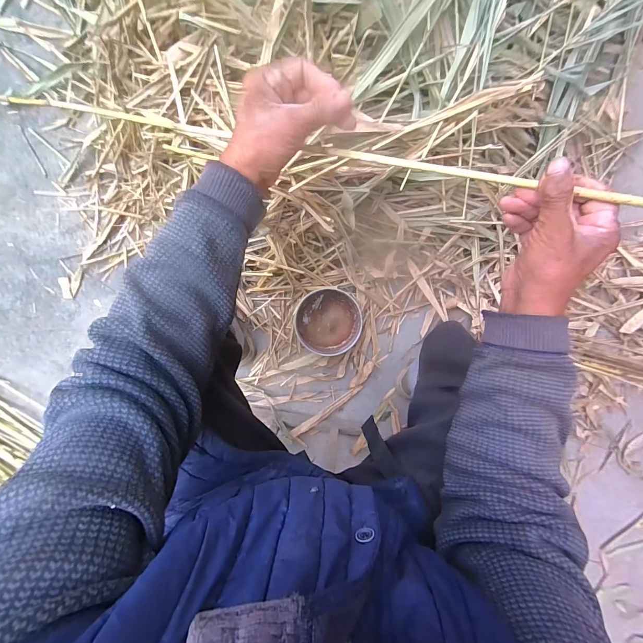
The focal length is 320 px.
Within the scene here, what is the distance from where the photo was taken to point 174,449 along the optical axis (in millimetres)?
265

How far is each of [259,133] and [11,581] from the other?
32.8 cm

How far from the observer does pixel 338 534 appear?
239mm

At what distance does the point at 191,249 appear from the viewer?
0.287m

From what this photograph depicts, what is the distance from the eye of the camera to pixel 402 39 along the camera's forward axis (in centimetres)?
48.4

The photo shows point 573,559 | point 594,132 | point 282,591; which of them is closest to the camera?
point 282,591

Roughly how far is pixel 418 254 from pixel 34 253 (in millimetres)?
953

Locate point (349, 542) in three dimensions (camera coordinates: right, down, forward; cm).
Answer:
(2.2, 17.1, 24.5)

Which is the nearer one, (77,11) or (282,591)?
(282,591)

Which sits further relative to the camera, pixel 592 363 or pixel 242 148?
pixel 592 363

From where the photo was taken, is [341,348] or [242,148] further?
[341,348]

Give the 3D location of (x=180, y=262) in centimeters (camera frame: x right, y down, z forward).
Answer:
(-12.5, -5.2, 28.4)

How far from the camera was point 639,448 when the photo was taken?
79.6cm

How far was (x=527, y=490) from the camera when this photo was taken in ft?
0.936

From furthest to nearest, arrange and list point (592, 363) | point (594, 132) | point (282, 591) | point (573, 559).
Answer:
point (594, 132) > point (592, 363) > point (573, 559) > point (282, 591)

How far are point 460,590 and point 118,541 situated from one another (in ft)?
0.759

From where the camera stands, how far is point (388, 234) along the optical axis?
73.4 centimetres

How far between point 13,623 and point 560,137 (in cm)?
91.9

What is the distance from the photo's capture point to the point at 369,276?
790 mm

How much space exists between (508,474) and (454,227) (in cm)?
57.5

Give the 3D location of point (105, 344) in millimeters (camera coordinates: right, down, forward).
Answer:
(-178, 19, 266)

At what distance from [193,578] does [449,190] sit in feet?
2.457

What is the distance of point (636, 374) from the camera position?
597mm
